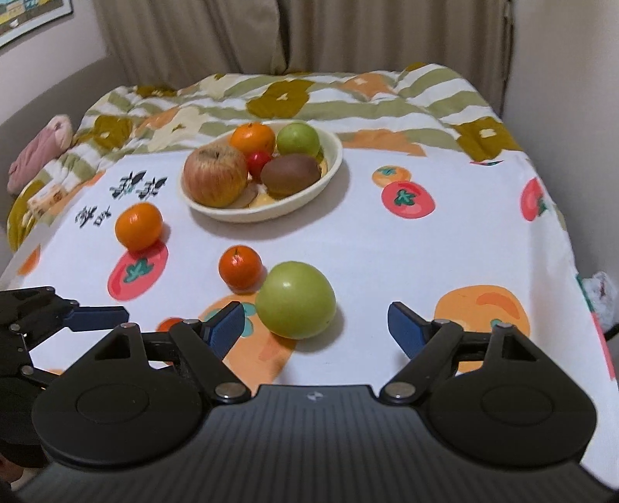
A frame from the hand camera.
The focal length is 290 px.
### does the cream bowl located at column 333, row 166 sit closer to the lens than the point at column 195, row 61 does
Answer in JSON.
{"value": true}

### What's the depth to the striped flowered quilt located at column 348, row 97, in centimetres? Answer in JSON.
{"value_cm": 83}

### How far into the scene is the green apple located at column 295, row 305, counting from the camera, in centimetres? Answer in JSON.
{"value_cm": 18}

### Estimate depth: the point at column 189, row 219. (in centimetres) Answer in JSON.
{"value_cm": 32}

